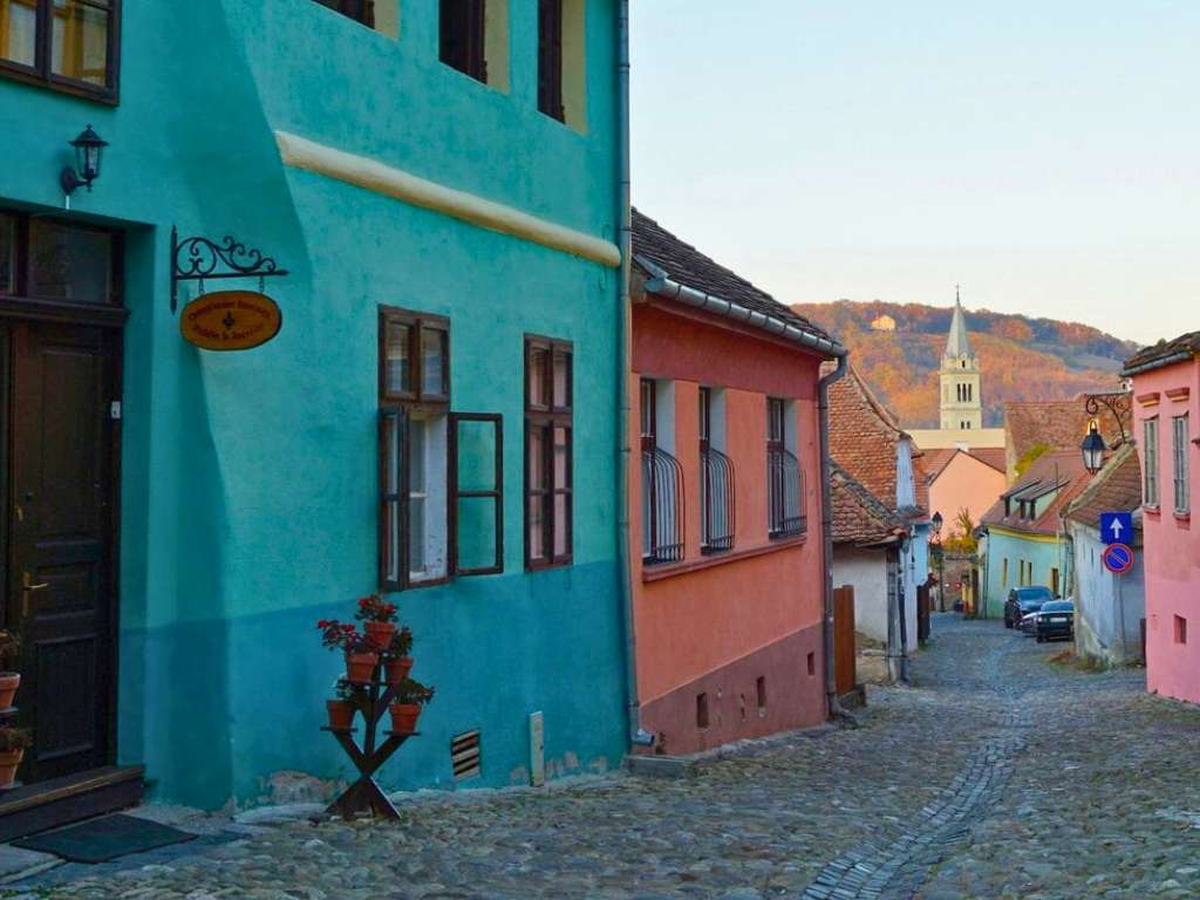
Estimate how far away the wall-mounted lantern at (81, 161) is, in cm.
726.2
